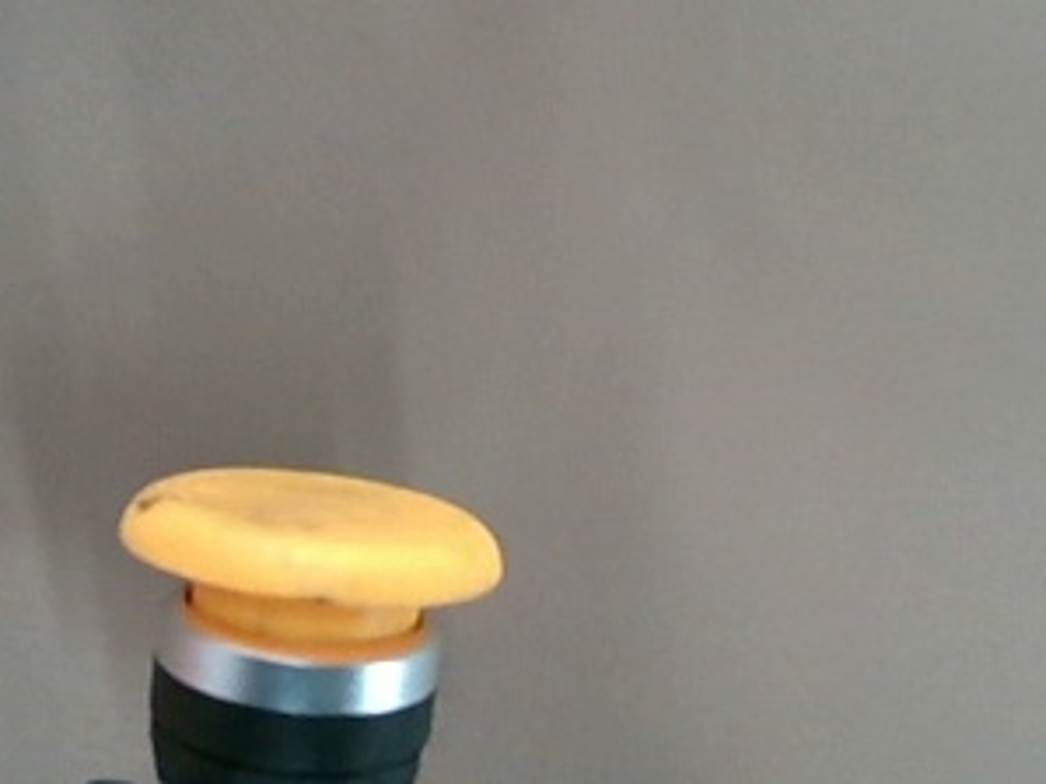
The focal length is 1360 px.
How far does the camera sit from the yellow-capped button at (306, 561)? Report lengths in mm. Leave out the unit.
126
